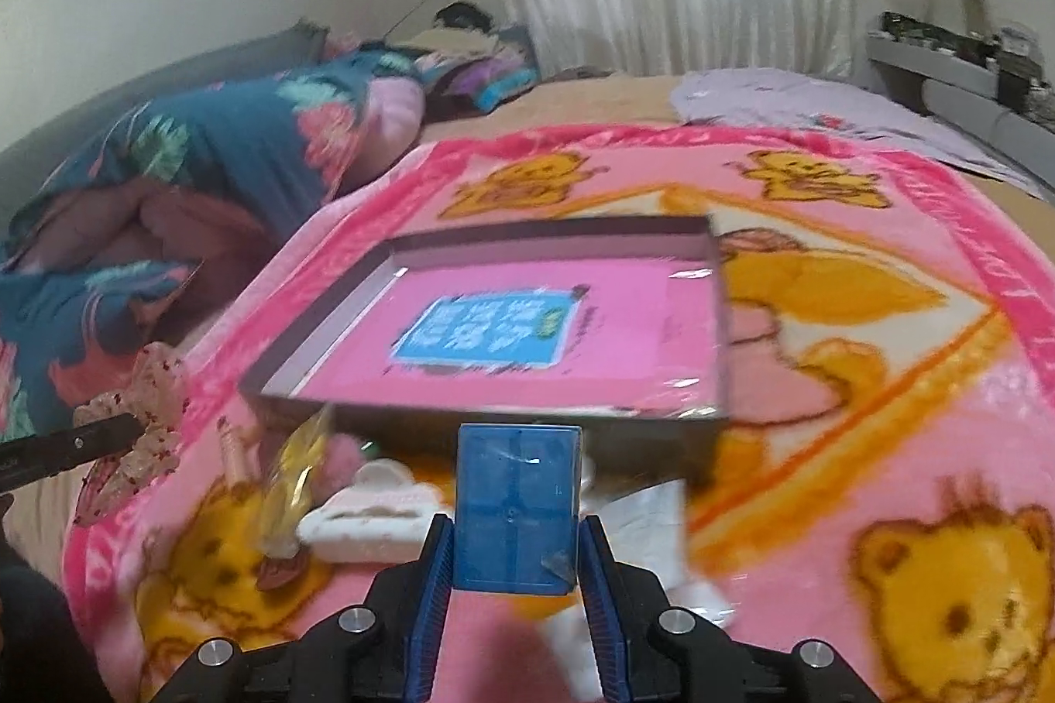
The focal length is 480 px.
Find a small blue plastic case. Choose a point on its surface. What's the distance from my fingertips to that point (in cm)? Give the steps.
Where the fingertips would meet: pixel (518, 543), depth: about 12.9 cm
Small blue plastic case: pixel (517, 475), depth: about 11.2 cm
Ahead = object depth - fingertip depth = 11.2 - 12.9 = -1.7 cm
Right of the fingertips: about 0.0 cm
Down from the fingertips: about -2.2 cm
Distance = sqrt(ahead^2 + right^2 + down^2) = sqrt((-1.7)^2 + 0.0^2 + (-2.2)^2) = 2.8 cm
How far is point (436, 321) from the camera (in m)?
0.353
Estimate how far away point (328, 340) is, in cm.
36.8
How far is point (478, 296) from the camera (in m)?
0.369
